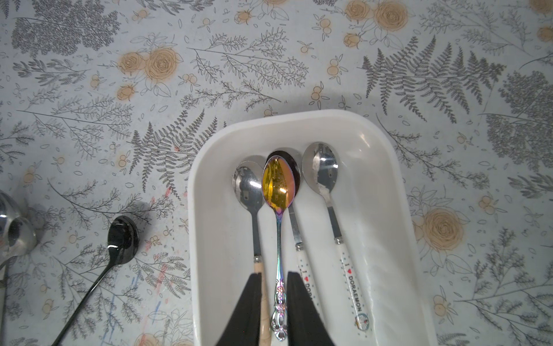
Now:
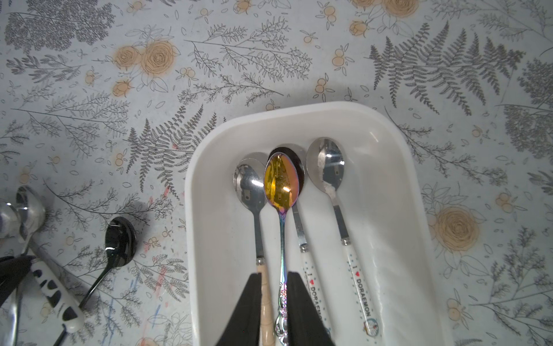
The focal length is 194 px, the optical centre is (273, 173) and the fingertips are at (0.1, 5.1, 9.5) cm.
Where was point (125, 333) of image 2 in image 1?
[126, 329]
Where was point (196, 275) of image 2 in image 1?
[198, 273]
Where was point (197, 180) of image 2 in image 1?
[199, 181]
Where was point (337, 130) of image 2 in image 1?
[331, 136]
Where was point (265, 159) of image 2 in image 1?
[264, 162]
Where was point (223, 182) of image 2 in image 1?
[223, 184]
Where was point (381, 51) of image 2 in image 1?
[373, 61]
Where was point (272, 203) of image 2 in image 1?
[269, 204]
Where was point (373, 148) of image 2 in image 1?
[364, 152]
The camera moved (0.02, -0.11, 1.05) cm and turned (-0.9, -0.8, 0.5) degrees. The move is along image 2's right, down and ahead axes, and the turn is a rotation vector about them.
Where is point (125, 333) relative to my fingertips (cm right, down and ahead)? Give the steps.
Same point in image 1: (126, 329)
Lens distortion: small
With the camera's turn undone = (126, 329) rotated by (0.9, 0.8, -0.5) degrees = (133, 324)
Parallax in y = 324 - 333 = -9 px, too small to triangulate
Depth ~ 19.4 cm
Right of the camera ~ -14.9 cm
Down from the camera ~ 15.0 cm
Offset = (right, down, depth) - fingertips = (-14.9, 15.0, 19.4) - (0.1, 5.1, 9.5) = (-15.0, 9.9, 9.9) cm
Between the fingers? no
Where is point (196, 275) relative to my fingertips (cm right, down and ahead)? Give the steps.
Same point in image 1: (198, 273)
Lens distortion: small
With the camera's turn undone = (198, 273) rotated by (0.9, 0.8, -0.5) degrees = (203, 269)
Parallax in x = 203 - 196 = 7 px, too small to triangulate
Depth ~ 13.3 cm
Right of the camera ~ -5.3 cm
Down from the camera ~ 6.6 cm
Offset = (right, down, depth) - fingertips = (-5.3, 6.6, 13.3) - (0.1, 5.1, 9.5) = (-5.4, 1.5, 3.8) cm
Between the fingers? no
